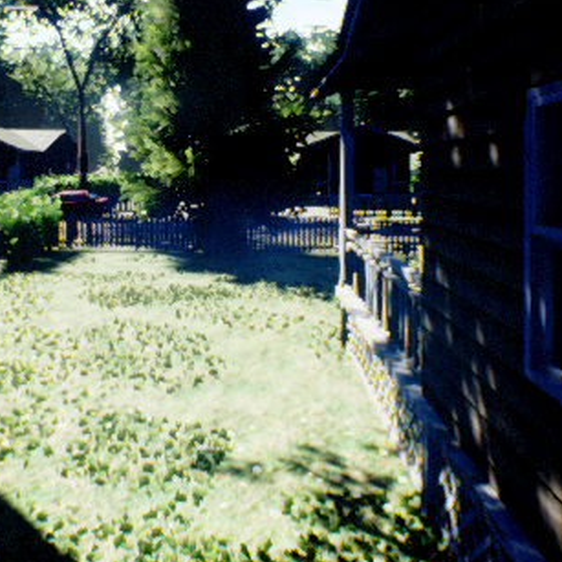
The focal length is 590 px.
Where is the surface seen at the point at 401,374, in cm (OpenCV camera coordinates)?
(113, 86, 640)

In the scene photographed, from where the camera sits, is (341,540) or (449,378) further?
(341,540)

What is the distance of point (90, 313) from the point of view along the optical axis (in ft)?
40.3

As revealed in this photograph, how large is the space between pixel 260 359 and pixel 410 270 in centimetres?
419

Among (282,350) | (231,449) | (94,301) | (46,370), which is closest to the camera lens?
(231,449)

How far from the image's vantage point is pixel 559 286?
11.9ft

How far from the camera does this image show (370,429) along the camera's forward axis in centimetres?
776

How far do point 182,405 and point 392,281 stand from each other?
317 centimetres

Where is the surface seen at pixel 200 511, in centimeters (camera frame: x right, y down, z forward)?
(-78, 203, 576)

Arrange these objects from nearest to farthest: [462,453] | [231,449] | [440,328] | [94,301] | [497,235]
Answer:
1. [497,235]
2. [462,453]
3. [440,328]
4. [231,449]
5. [94,301]

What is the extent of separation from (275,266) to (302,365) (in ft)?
28.7

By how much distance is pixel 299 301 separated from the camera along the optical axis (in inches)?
556

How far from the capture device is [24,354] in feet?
31.3

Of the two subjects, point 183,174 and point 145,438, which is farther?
point 183,174

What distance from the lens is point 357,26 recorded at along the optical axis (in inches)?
226

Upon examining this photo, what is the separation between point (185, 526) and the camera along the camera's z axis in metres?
5.49

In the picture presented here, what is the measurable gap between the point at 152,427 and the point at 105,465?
109 cm

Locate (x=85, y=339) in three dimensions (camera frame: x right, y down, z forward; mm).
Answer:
(-3557, 1041, 10519)

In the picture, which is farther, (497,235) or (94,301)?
(94,301)

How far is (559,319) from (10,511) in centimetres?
475

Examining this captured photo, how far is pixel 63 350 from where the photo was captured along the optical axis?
9.75 meters

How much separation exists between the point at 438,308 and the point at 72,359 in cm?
634

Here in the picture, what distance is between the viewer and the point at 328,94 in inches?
417
